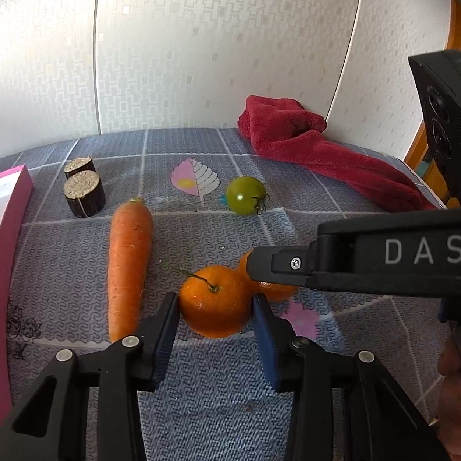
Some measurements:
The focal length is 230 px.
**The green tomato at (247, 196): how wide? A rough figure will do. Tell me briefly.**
The green tomato at (247, 196): about 3 cm.

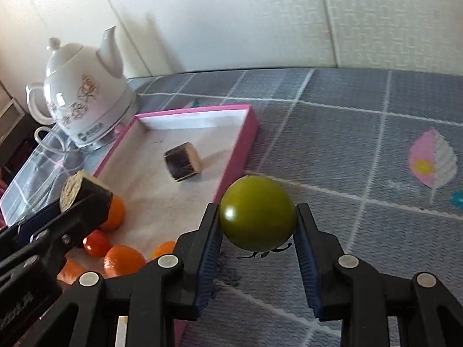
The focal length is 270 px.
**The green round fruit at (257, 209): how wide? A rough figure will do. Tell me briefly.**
The green round fruit at (257, 209): about 3 cm.

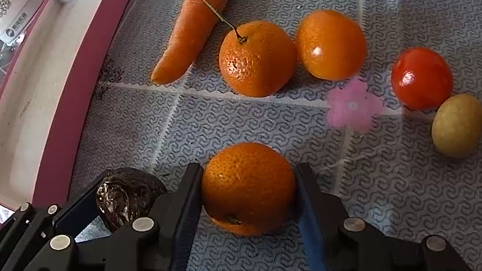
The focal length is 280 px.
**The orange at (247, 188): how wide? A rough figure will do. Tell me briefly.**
The orange at (247, 188): about 4 cm.

